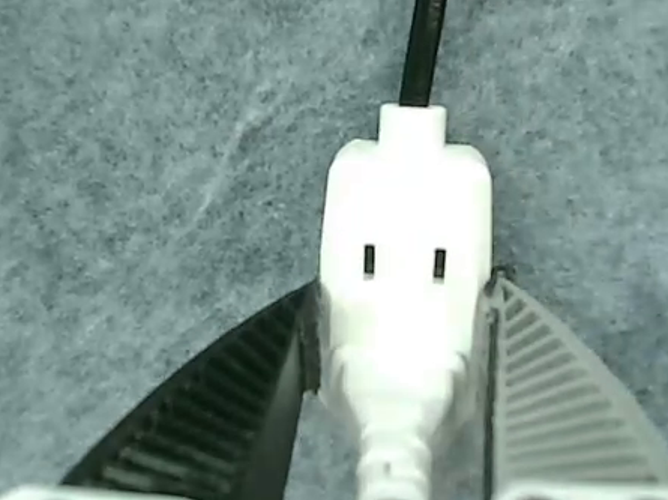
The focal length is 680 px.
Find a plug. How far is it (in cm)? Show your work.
Location: (406, 228)
Edge pixels: (325, 312), (475, 319)
Size in the image = √((475 − 325)² + (319 − 312)²) = 150 px
Physical size ≈ 2.6 cm
Distance = focal length × physical size ÷ size in the image = 680 × 2.6 ÷ 150 = 11.8 cm
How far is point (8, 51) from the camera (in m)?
0.129
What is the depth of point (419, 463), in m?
0.097
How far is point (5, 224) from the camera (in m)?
0.139
